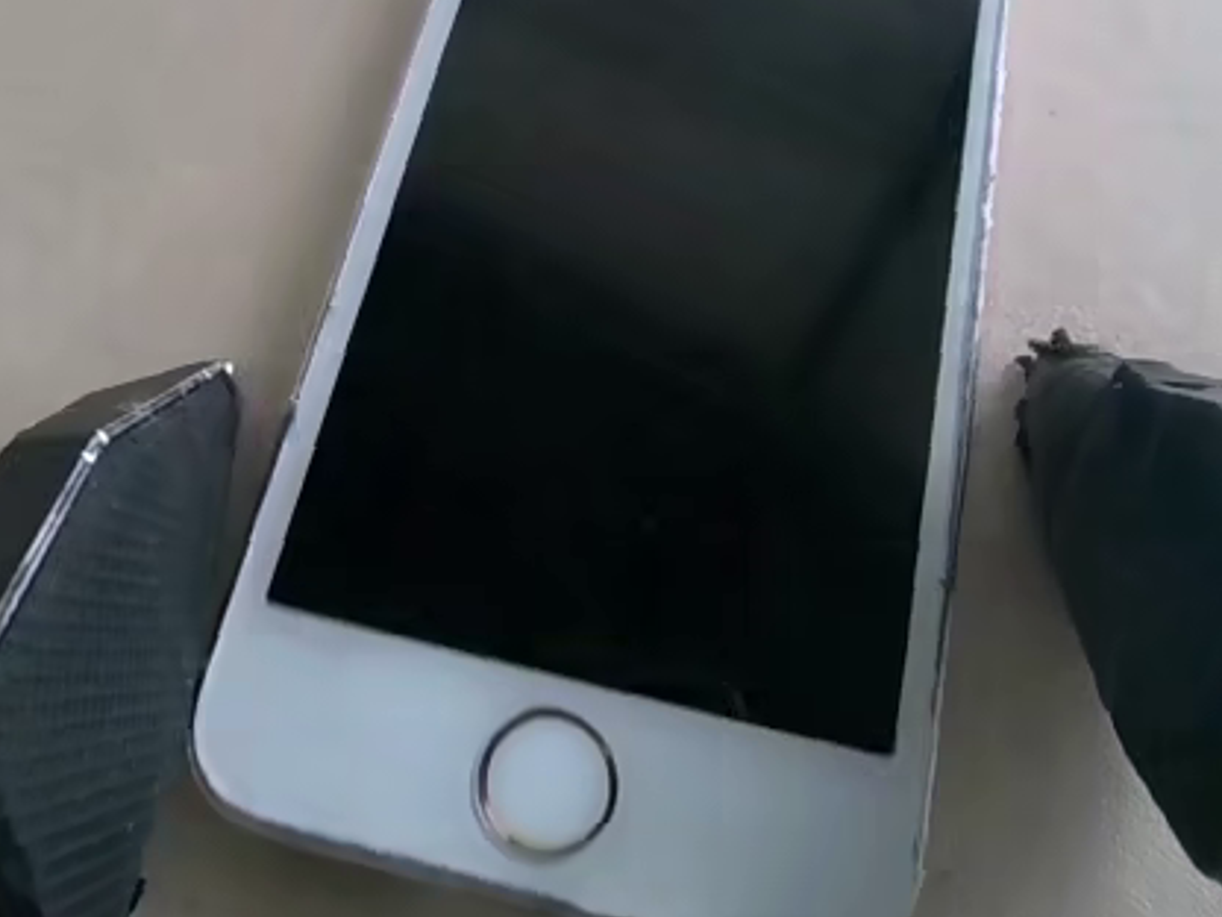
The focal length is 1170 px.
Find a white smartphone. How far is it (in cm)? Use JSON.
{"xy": [668, 310], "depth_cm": 9.8}
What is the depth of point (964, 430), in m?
0.094
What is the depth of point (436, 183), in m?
0.102
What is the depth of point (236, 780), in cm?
8.4
